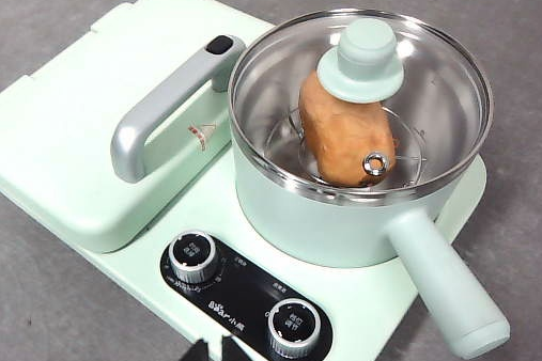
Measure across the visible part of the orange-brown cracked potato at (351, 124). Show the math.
True span ≈ 5.5 cm
Opposite edges: (304, 137), (386, 116)
Span in pixels = √((386 − 304)² + (137 − 116)²) = 85 px
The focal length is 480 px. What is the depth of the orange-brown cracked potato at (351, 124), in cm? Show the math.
Distance = focal length × true span / span in pixels = 480 × 5.5 / 85 = 31.1 cm
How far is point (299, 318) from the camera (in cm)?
30.3
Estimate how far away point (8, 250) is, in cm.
43.4
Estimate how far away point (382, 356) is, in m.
0.36
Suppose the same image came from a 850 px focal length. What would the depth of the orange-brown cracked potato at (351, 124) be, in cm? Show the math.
Distance = focal length × true span / span in pixels = 850 × 5.5 / 85 = 55.0 cm
